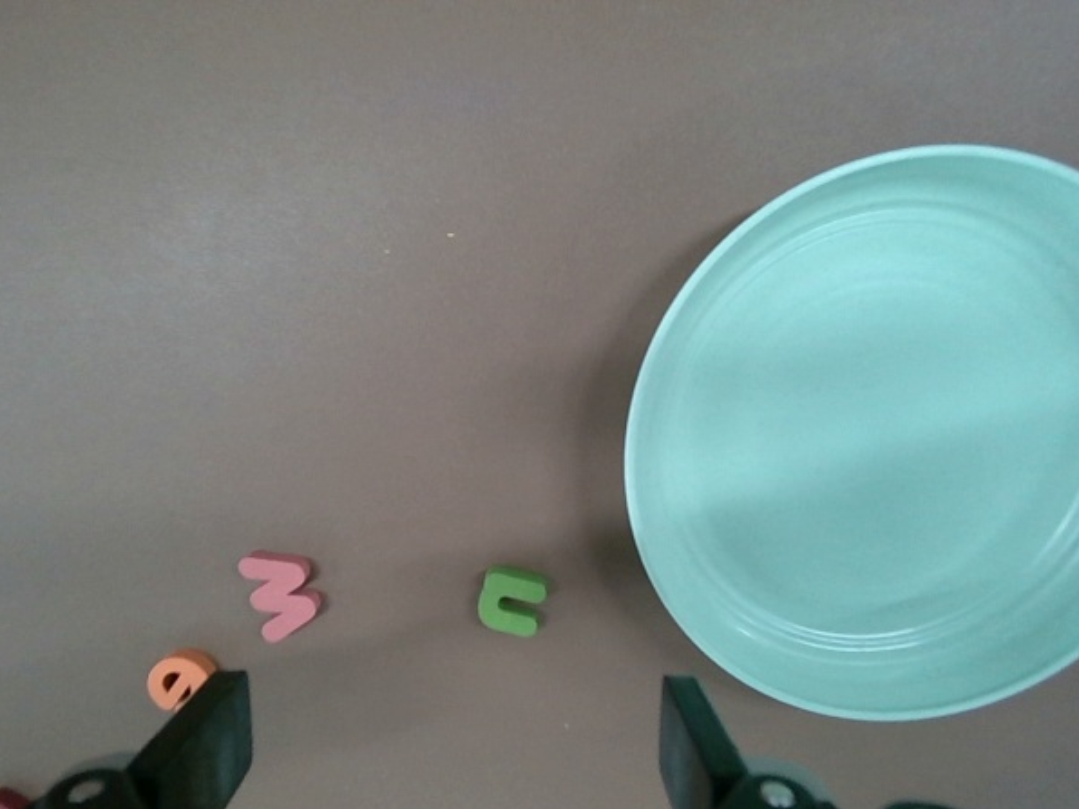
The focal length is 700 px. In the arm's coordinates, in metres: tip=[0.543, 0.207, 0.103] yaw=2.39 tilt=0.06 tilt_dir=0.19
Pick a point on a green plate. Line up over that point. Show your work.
Green plate: at (866, 437)
Where the gripper would land: (487, 545)
Error right in the image ≈ 0.140 m
Error up in the image ≈ 0.042 m
Image right, in the arm's axes = (cos(yaw), sin(yaw)) = (cos(2.39), sin(2.39)) = (-0.731, 0.683)
Image up, in the arm's axes = (-sin(yaw), cos(yaw)) = (-0.683, -0.731)
Move = error right * image right + error up * image up = 0.140 * (-0.731, 0.683) + 0.042 * (-0.683, -0.731) = (-0.131, 0.065) m
New position = tip + move = (0.543, 0.207) + (-0.131, 0.065) = (0.412, 0.272) m
Distance to move = sqrt((-0.131)^2 + 0.065^2) = 0.146 m
Already lined up (within 0.02 m)? 0.146 >= 0.02, so no
